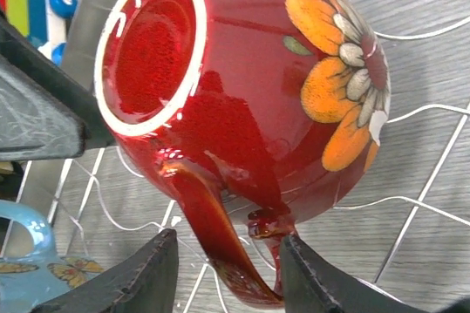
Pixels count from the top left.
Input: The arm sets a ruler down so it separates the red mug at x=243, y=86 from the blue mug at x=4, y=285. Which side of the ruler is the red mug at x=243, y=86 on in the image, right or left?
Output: right
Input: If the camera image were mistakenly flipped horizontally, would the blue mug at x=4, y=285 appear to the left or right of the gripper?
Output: right
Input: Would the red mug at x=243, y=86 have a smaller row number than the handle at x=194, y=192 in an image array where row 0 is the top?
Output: yes
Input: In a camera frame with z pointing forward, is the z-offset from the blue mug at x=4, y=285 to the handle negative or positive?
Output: negative
